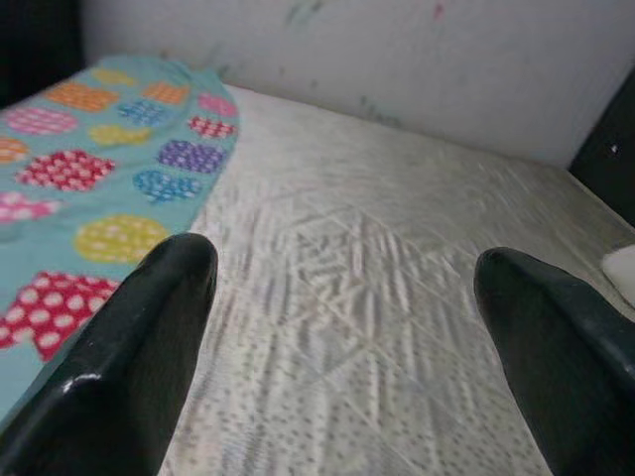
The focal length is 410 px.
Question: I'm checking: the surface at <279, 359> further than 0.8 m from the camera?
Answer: No

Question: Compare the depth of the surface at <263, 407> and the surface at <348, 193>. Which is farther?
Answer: The surface at <348, 193>

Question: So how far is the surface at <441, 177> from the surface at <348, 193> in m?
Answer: Approx. 0.379 m

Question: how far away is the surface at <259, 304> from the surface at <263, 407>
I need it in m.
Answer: Approx. 0.162 m

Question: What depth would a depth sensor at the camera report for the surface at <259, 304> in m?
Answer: Approx. 0.589 m

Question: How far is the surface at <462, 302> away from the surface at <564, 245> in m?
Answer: Approx. 0.494 m

